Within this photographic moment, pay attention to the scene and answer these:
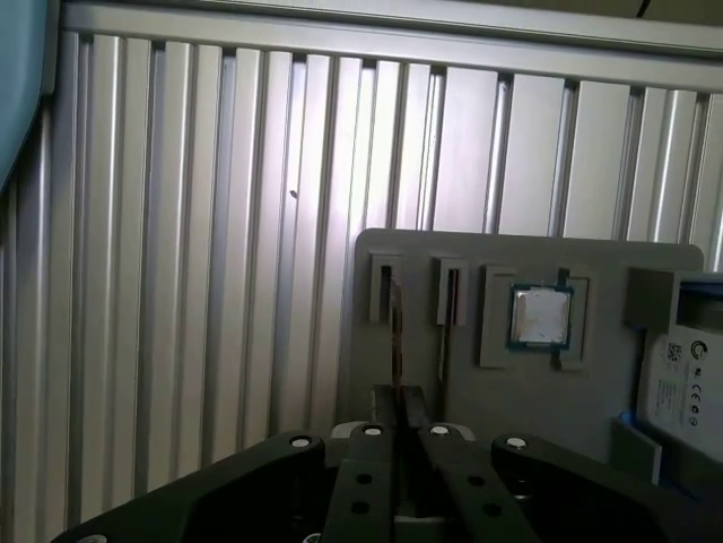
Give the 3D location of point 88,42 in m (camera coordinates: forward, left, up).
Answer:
(0.250, 0.155, 0.132)

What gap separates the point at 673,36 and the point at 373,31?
0.567ft

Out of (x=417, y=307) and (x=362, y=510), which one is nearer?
(x=362, y=510)

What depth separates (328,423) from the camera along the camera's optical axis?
0.888 feet

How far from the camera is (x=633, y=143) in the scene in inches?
10.32

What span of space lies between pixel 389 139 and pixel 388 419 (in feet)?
0.567

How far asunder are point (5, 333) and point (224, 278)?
13.4 centimetres

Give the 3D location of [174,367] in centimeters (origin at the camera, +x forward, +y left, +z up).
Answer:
(26.5, 11.2, -5.4)

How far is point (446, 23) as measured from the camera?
251 millimetres

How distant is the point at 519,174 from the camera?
26.0 centimetres

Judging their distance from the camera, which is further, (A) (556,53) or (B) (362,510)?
(A) (556,53)

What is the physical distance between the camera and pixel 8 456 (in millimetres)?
267

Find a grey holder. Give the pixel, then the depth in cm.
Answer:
[586, 419], 26.7 cm

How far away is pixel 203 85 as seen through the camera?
252 mm

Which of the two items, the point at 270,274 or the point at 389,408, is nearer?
the point at 389,408

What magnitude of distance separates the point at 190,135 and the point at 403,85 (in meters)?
0.126

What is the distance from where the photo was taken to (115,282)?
0.260m

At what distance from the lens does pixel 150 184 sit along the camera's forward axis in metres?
0.256
